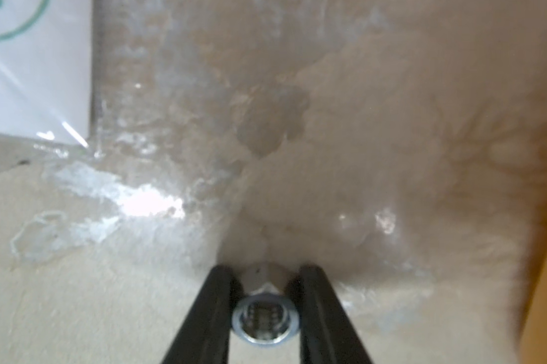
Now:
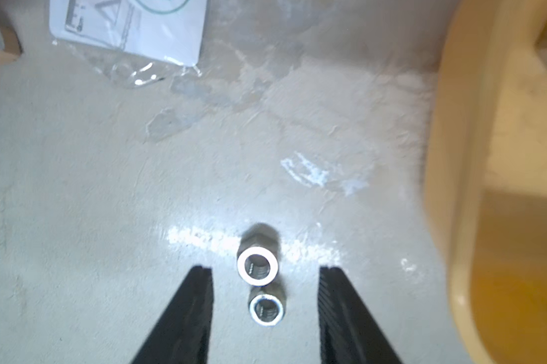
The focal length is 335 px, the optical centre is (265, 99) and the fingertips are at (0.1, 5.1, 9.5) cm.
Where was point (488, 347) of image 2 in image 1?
out of view
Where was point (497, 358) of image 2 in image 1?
out of view
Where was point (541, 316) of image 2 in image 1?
out of view
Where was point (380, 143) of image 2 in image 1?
[446, 258]
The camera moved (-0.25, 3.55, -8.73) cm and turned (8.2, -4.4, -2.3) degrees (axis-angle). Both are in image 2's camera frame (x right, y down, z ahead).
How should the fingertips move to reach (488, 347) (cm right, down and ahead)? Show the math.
Same point in image 1: out of view, so can't triangulate
Depth ~ 11.9 cm
Right of the camera ~ 8.0 cm
Down from the camera ~ 8.2 cm
Offset = (right, down, depth) - fingertips = (8.0, 8.2, 11.9) - (0.1, 5.1, 9.5) = (7.9, 3.1, 2.4) cm
Between the fingers? no
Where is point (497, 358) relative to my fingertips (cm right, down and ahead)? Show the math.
Same point in image 1: out of view, so can't triangulate
Depth ~ 11.9 cm
Right of the camera ~ 8.3 cm
Down from the camera ~ 8.6 cm
Offset = (right, down, depth) - fingertips = (8.3, 8.6, 11.9) - (0.1, 5.1, 9.5) = (8.2, 3.5, 2.4) cm
Between the fingers? no
